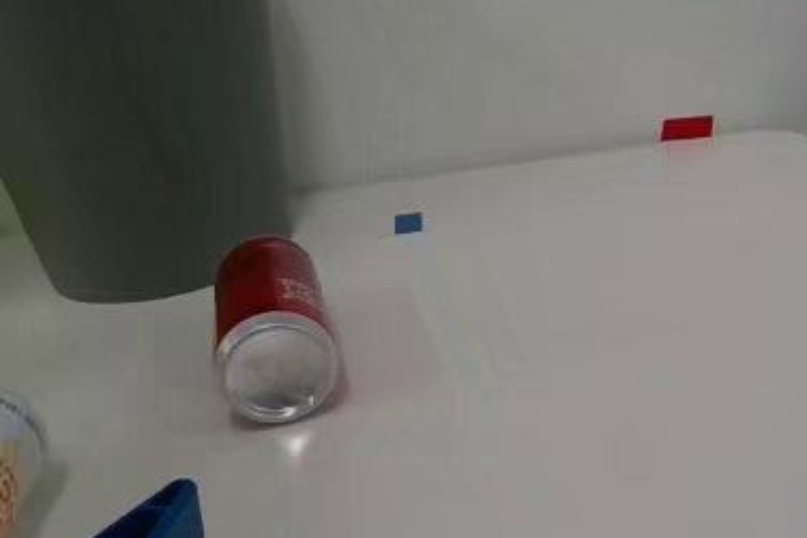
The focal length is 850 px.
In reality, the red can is 0.050 metres wide.
